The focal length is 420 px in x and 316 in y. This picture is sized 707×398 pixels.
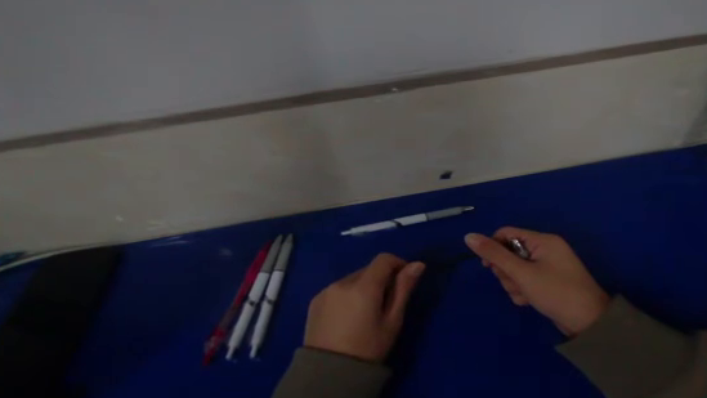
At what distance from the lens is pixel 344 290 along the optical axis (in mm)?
341

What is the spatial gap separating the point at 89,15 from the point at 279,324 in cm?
37.5

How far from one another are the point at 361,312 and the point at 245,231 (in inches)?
8.69

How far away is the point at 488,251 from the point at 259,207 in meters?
0.255

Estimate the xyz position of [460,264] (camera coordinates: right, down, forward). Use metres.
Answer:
(0.103, 0.080, 0.405)

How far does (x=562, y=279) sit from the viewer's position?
12.44 inches

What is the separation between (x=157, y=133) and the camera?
39.4 centimetres

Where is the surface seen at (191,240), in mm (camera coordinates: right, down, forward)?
(-176, 56, 513)

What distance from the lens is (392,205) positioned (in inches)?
18.95

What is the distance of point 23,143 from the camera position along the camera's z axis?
406 mm

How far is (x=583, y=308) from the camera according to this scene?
30.3 cm

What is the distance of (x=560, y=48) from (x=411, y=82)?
0.141 m

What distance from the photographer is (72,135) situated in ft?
1.306

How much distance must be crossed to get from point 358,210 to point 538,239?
0.677ft

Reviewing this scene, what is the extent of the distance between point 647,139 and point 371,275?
386mm

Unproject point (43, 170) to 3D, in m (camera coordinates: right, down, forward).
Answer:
(-0.285, -0.040, 0.433)

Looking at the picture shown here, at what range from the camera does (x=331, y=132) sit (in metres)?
0.399

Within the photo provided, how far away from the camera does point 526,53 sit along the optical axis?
1.108 ft
